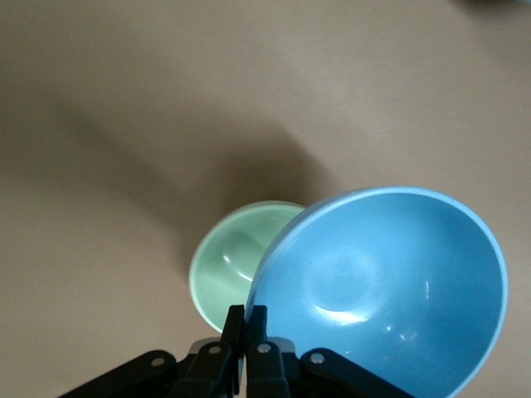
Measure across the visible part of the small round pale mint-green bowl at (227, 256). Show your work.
True span ≈ 10.7 cm
Edges: (198, 311), (267, 201)
Apparent span = √((267 - 198)² + (311 - 201)²) = 130 px
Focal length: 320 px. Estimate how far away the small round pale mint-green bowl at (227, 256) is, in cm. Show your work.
Depth = focal length · true span / apparent span = 320 · 10.7 / 130 = 26.3 cm
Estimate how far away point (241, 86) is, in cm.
25.6
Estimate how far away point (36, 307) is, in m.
0.31
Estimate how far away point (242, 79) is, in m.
0.25
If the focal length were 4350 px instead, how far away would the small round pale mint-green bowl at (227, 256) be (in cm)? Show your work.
Depth = focal length · true span / apparent span = 4350 · 10.7 / 130 = 358.0 cm
